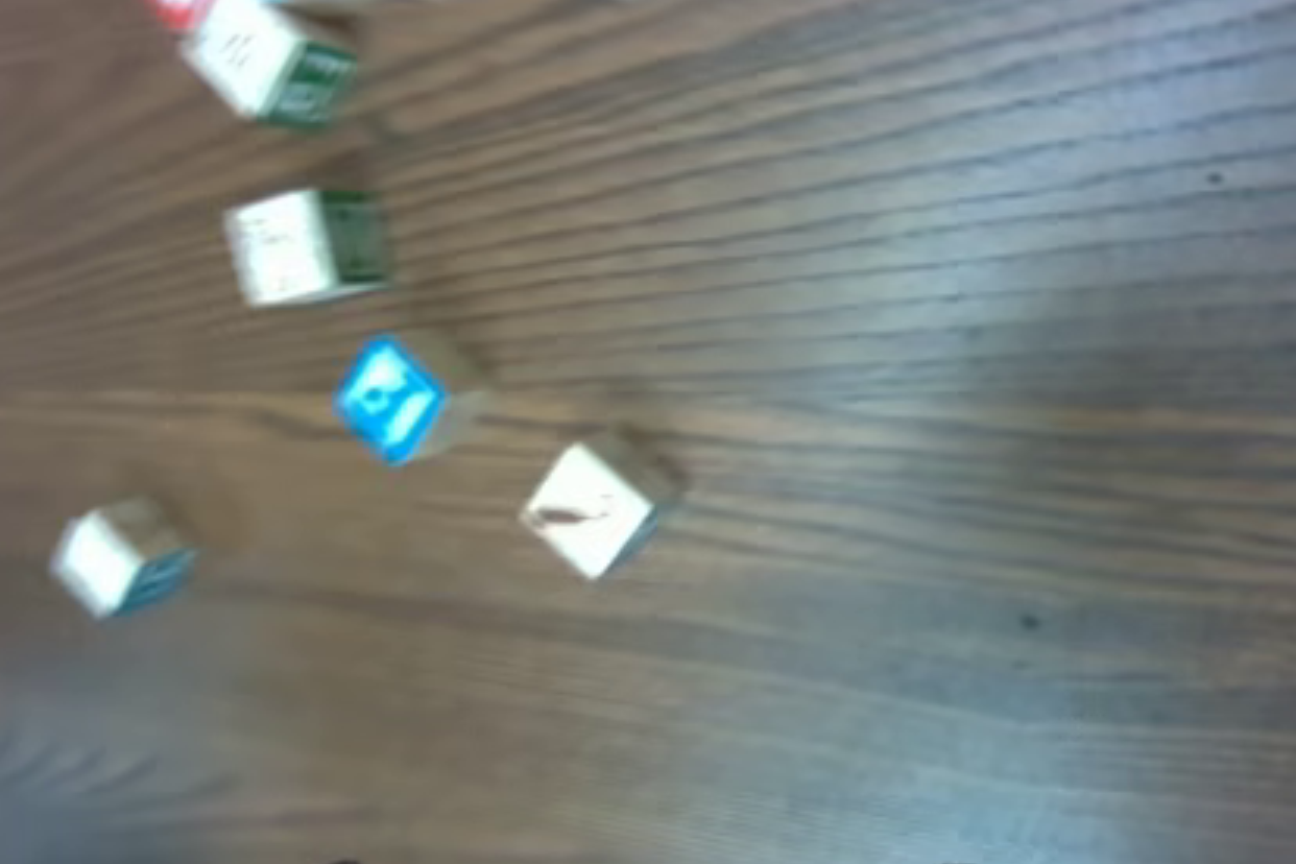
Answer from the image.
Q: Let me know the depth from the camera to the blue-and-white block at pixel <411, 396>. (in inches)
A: 12.1in
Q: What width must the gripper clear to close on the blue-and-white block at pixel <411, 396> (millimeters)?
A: 41mm
